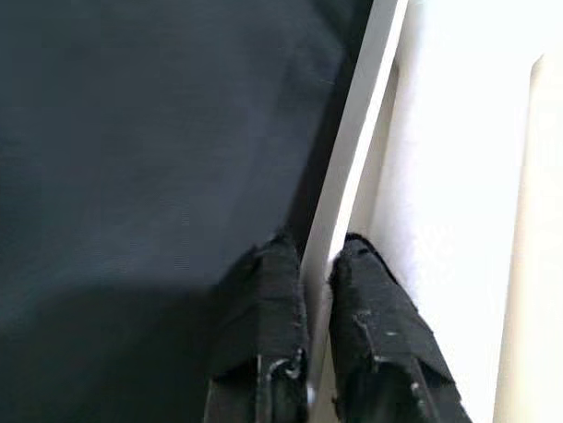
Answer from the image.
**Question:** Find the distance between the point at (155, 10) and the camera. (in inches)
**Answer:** 4.7 inches

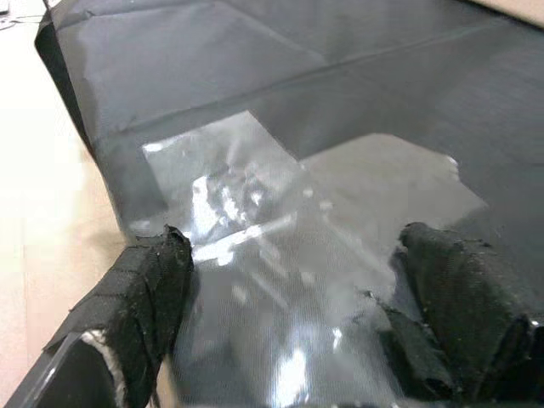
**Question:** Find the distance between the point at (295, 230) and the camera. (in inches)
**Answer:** 4.9 inches

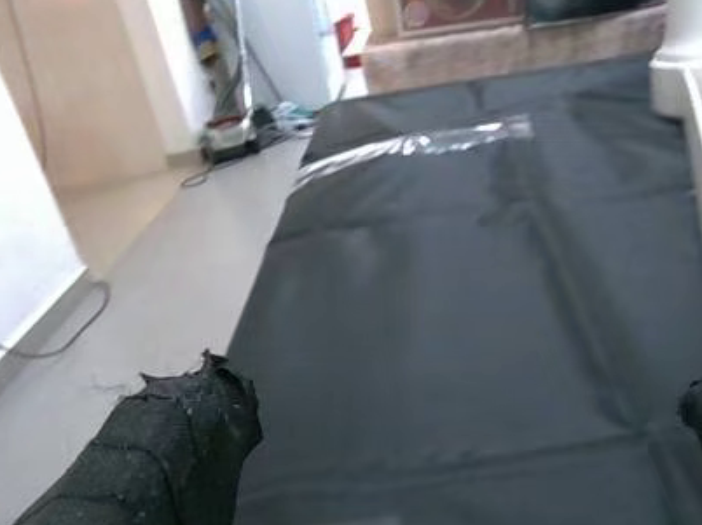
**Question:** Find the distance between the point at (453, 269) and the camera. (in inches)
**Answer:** 12.5 inches

